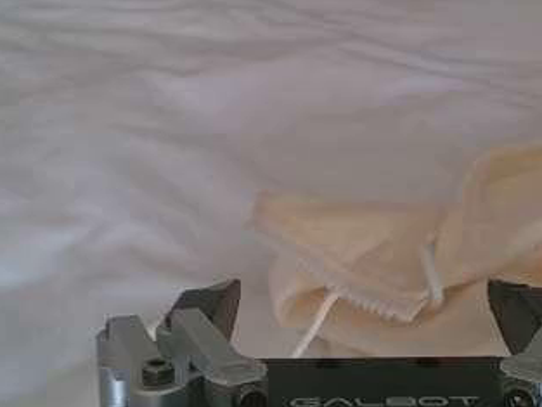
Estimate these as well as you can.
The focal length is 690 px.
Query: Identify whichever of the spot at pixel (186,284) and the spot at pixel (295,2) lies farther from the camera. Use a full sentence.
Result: Out of the spot at pixel (186,284) and the spot at pixel (295,2), the one further from the camera is the spot at pixel (295,2).
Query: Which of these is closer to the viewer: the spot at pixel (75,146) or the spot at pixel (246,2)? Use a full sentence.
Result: Depth-wise, of the spot at pixel (75,146) and the spot at pixel (246,2), the nearer is the spot at pixel (75,146).
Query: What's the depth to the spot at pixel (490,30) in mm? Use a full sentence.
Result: The range from the camera to the spot at pixel (490,30) is 584 mm.
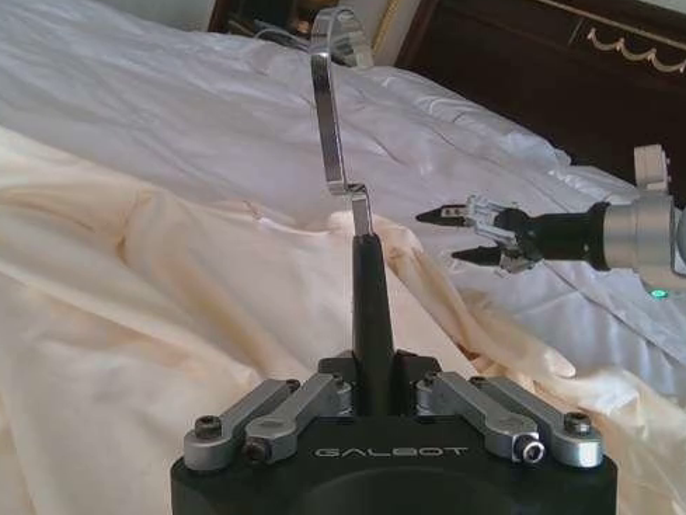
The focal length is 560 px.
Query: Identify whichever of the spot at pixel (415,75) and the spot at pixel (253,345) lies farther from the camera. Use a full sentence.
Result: Out of the spot at pixel (415,75) and the spot at pixel (253,345), the one further from the camera is the spot at pixel (415,75).
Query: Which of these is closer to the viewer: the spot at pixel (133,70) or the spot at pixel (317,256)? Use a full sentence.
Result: Depth-wise, of the spot at pixel (133,70) and the spot at pixel (317,256), the nearer is the spot at pixel (317,256).
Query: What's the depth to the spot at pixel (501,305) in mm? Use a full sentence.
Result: The range from the camera to the spot at pixel (501,305) is 709 mm.
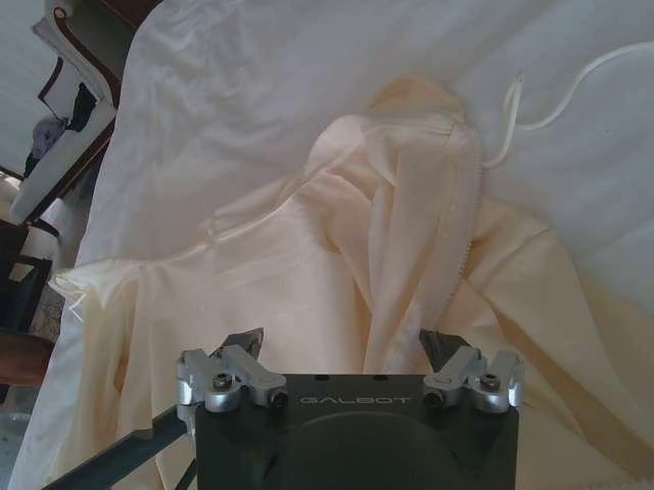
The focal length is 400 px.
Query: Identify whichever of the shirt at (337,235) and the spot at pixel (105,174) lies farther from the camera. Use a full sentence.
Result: Out of the shirt at (337,235) and the spot at pixel (105,174), the one further from the camera is the spot at pixel (105,174).
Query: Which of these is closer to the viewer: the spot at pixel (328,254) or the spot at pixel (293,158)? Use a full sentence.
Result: Depth-wise, of the spot at pixel (328,254) and the spot at pixel (293,158), the nearer is the spot at pixel (328,254).
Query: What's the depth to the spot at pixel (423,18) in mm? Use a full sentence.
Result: The range from the camera to the spot at pixel (423,18) is 391 mm.
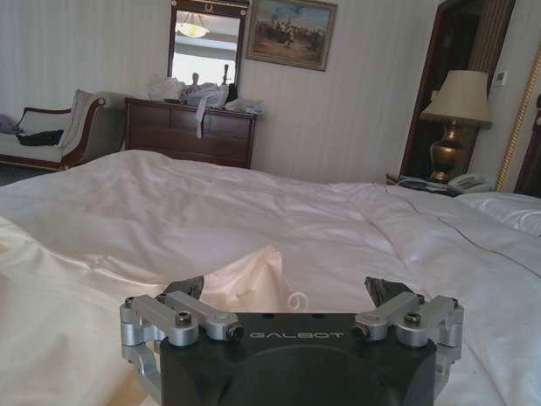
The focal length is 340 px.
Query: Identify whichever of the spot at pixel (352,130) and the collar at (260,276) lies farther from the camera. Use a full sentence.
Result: Out of the spot at pixel (352,130) and the collar at (260,276), the one further from the camera is the spot at pixel (352,130).
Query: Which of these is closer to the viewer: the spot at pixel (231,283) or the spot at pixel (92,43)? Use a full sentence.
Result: Depth-wise, of the spot at pixel (231,283) and the spot at pixel (92,43), the nearer is the spot at pixel (231,283).
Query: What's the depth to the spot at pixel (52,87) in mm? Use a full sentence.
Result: The range from the camera to the spot at pixel (52,87) is 3468 mm.
